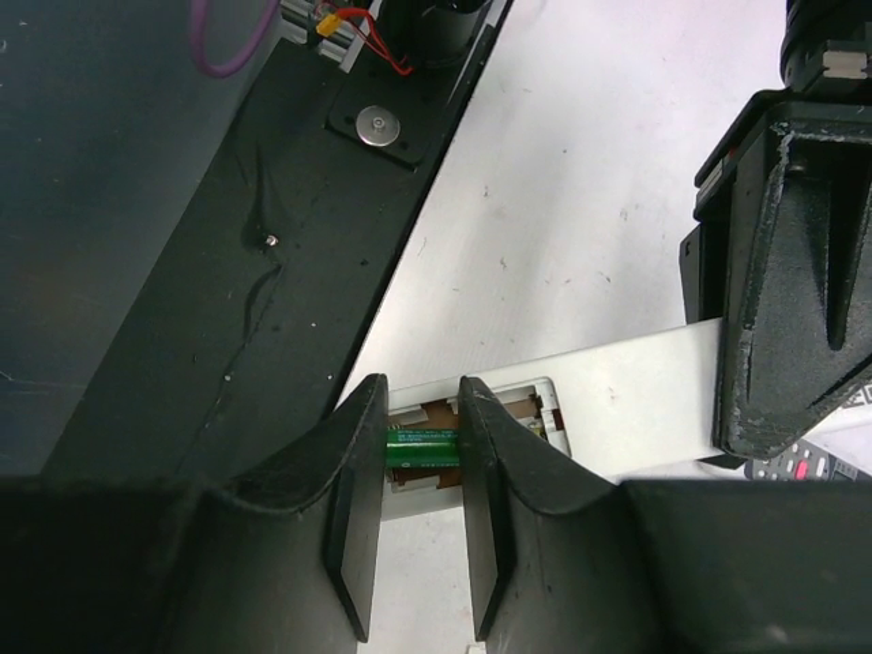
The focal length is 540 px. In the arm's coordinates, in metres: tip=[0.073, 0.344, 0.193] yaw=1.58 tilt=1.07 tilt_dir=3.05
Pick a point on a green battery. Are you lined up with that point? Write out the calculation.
Green battery: pixel (413, 448)
Spot straight below the gripper: (422, 392)
Offset right in the image ≈ -0.003 m
Offset up in the image ≈ -0.015 m
Image right, in the arm's axes = (cos(yaw), sin(yaw)) = (cos(1.58), sin(1.58)) = (-0.009, 1.000)
Image up, in the arm's axes = (-sin(yaw), cos(yaw)) = (-1.000, -0.009)
Move = offset right × image right + offset up × image up = -0.003 × (-0.009, 1.000) + (-0.015) × (-1.000, -0.009) = (0.015, -0.003) m
Goal = tip + move = (0.073, 0.344) + (0.015, -0.003) = (0.088, 0.341) m
Length of the move = √(0.015² + (-0.003)²) = 0.015 m
Lined up (within 0.02 m)? 0.015 < 0.02, so yes
